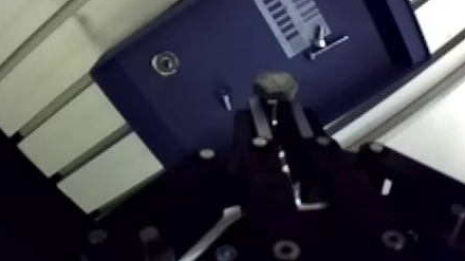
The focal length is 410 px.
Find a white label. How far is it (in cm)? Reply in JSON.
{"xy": [290, 10], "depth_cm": 27.2}
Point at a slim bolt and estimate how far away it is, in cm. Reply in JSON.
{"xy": [321, 39], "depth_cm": 27.4}
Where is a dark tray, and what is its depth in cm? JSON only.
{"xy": [210, 33], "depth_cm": 27.9}
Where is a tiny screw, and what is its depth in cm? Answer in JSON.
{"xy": [222, 94], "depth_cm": 29.3}
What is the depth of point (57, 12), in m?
0.289
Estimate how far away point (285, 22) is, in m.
0.275
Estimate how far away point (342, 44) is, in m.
0.281
